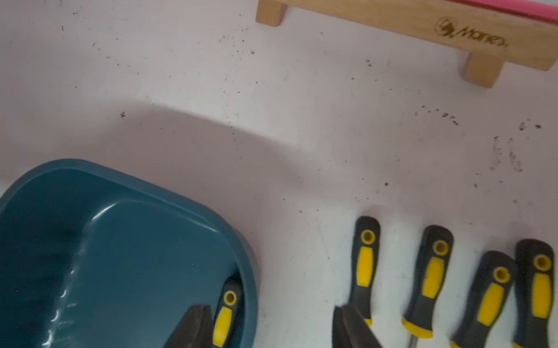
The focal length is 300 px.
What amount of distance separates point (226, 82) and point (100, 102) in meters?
0.107

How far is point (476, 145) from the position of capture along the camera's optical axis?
0.201 metres

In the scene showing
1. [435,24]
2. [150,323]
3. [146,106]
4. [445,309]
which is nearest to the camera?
[435,24]

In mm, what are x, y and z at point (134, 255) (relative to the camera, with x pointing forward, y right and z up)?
(223, -104, -54)

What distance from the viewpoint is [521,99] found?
0.200 meters

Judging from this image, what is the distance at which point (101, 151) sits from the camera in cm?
23.8

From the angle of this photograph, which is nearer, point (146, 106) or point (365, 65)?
point (365, 65)

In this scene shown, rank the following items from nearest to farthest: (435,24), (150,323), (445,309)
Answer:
(435,24)
(445,309)
(150,323)

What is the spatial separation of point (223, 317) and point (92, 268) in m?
0.108

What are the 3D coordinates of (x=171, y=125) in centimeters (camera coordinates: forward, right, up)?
(23.3, -8.4, 3.6)

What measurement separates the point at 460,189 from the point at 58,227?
0.281m

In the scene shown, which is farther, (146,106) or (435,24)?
(146,106)

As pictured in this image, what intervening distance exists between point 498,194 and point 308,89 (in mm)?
142

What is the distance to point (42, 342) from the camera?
225 millimetres

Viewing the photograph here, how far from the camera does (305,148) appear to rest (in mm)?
215

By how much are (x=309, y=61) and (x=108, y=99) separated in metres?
0.166

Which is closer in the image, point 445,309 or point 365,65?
point 445,309

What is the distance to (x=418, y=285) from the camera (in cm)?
18.5

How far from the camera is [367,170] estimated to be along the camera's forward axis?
208mm

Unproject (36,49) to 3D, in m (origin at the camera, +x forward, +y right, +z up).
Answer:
(0.261, -0.215, 0.104)

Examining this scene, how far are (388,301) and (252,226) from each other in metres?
0.099

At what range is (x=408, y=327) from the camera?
0.185 meters

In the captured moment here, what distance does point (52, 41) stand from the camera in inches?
10.23
